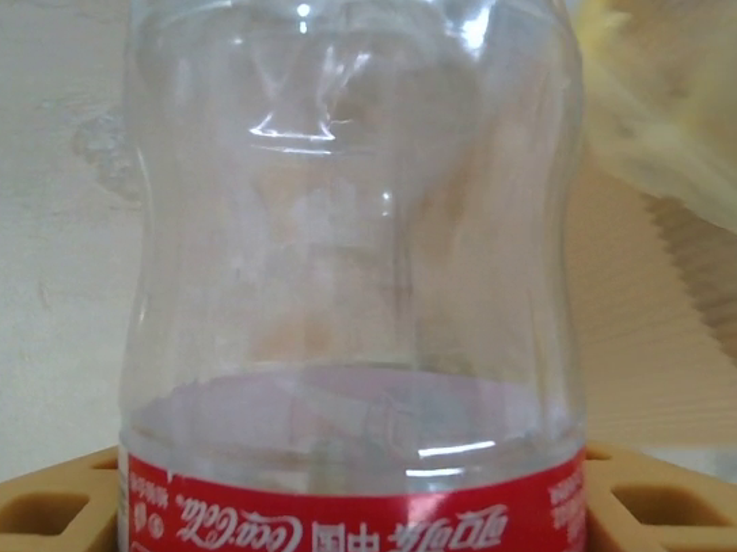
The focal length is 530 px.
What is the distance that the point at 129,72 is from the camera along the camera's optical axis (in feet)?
1.119

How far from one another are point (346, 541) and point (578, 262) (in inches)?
8.35

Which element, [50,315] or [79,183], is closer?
[50,315]

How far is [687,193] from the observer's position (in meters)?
0.166

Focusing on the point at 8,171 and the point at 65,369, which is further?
the point at 8,171

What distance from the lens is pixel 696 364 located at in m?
0.196

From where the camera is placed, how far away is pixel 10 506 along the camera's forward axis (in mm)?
64

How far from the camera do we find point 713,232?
0.174m

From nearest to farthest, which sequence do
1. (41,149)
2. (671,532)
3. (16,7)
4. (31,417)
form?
(671,532), (31,417), (41,149), (16,7)

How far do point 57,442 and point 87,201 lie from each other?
13.9 centimetres

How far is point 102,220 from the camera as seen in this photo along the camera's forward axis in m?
0.309

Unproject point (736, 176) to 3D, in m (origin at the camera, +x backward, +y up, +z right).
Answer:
(-0.154, 0.028, 0.105)

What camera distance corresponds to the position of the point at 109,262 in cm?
30.2

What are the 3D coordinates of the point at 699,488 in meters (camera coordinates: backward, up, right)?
(-0.068, -0.026, 0.041)

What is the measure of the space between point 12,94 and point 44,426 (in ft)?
0.673

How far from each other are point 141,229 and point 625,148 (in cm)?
26.4

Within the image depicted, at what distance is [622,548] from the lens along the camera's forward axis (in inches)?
2.30
